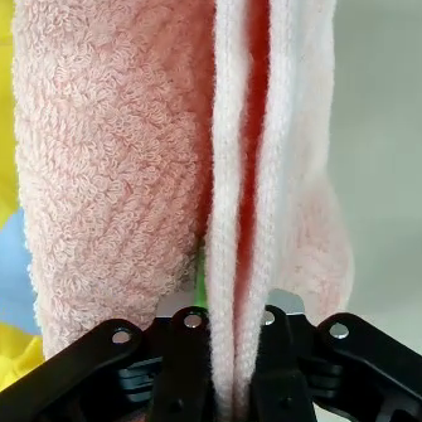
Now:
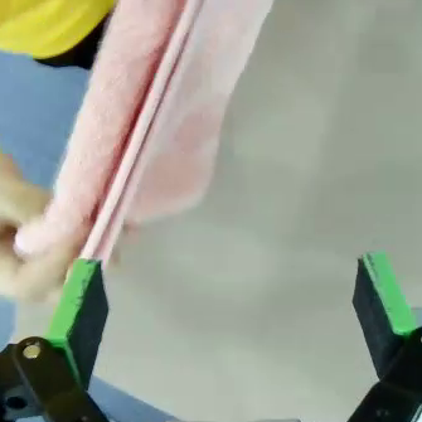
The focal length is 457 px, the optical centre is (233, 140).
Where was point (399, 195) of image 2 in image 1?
out of view
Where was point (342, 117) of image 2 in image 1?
out of view
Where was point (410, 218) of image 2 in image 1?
out of view
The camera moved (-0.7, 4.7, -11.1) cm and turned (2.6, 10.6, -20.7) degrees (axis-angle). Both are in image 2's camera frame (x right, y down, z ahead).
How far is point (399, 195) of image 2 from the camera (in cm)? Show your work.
Same point in image 1: out of view, so can't triangulate
Depth by eye: about 57.1 cm
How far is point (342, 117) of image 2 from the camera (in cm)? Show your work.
Same point in image 1: out of view, so can't triangulate
Depth by eye: about 58.3 cm
